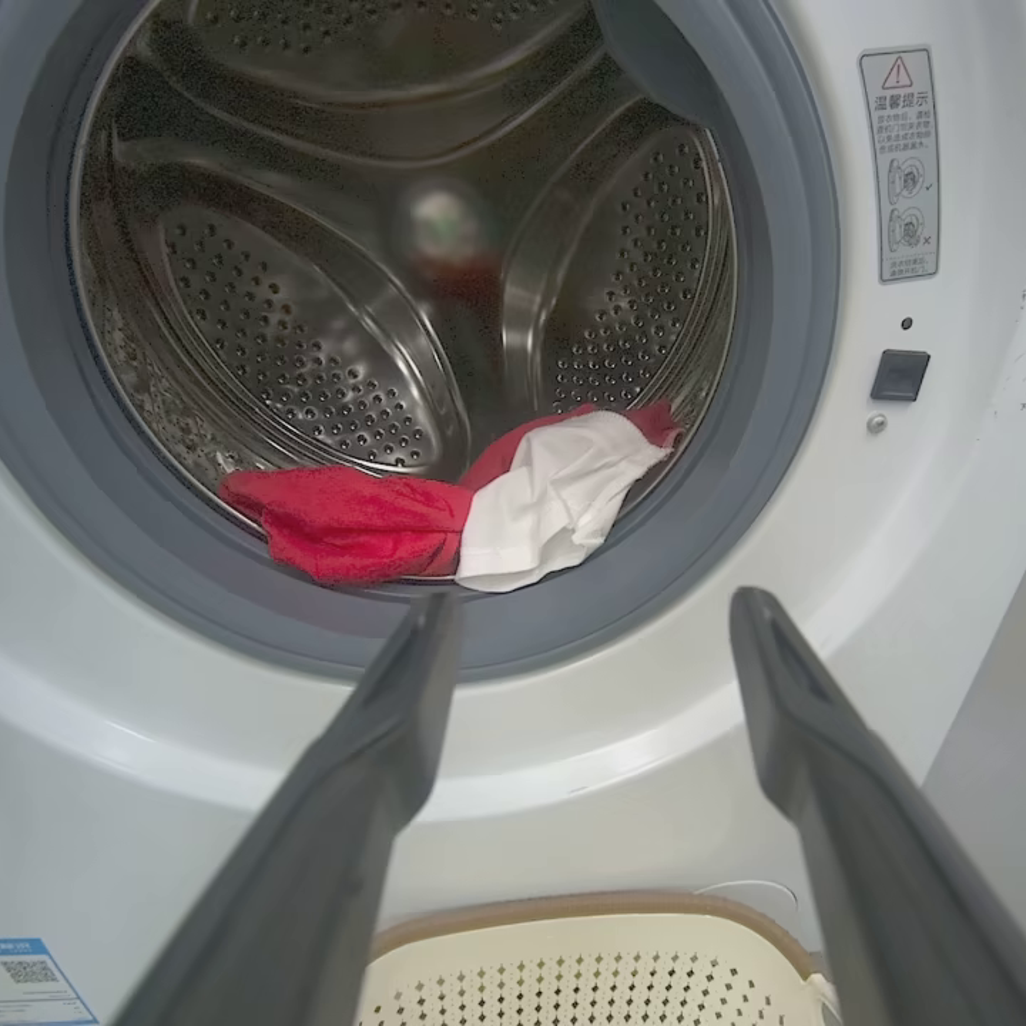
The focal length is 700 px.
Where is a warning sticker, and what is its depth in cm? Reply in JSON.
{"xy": [894, 69], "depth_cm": 23.4}
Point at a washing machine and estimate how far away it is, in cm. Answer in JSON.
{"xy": [133, 247], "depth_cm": 53.9}
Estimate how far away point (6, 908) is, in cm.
35.8
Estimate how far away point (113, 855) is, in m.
0.346
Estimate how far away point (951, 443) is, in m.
0.307
